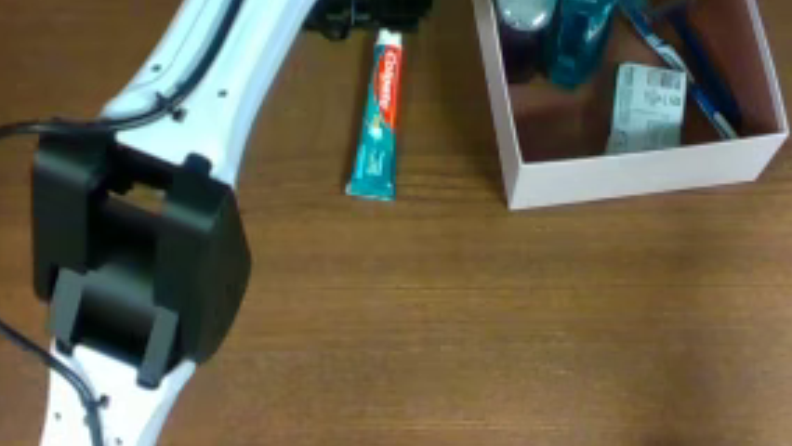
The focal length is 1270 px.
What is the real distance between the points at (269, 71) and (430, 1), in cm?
22.0
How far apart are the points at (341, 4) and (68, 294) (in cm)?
28.7
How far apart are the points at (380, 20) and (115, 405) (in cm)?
31.5
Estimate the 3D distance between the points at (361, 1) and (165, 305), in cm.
28.5
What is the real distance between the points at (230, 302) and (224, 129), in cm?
9.8
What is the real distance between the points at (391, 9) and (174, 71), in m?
0.254
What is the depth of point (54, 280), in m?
0.617
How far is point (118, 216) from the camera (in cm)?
62.5
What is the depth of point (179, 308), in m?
0.591
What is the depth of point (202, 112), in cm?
58.0
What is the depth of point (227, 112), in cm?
58.3
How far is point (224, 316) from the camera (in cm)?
62.7
